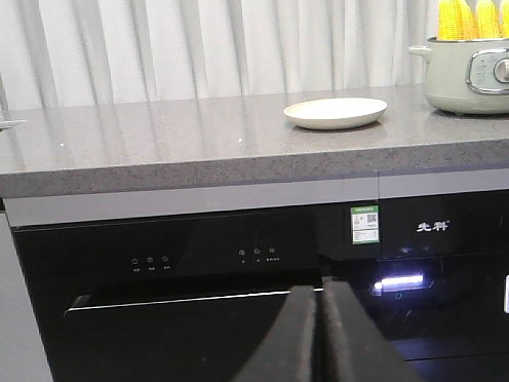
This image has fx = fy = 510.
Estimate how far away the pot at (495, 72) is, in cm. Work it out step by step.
Real size: about 12.4 cm
Edge pixels: (493, 39), (499, 113)
Size in the image = sqrt((499 - 493)^2 + (113 - 39)^2) = 74 px
Depth = focal length * real size / size in the image = 510 * 12.4 / 74 = 85.5 cm
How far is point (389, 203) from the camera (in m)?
0.821
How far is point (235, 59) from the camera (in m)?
1.355
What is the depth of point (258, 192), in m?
0.807
